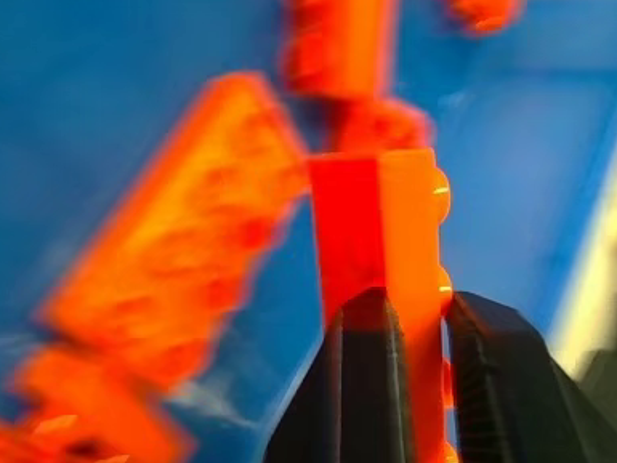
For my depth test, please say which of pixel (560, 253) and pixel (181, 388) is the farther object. pixel (560, 253)
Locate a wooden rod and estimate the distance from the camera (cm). wooden rod not found
